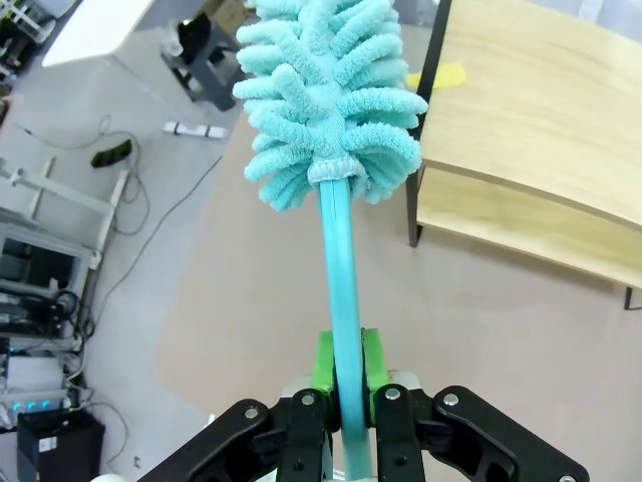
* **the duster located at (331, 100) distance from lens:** 10.7 cm
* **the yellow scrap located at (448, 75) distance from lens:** 25.3 cm
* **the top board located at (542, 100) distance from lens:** 23.2 cm
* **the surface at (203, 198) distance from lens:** 174.5 cm
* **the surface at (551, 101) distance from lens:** 23.0 cm
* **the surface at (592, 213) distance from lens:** 21.8 cm
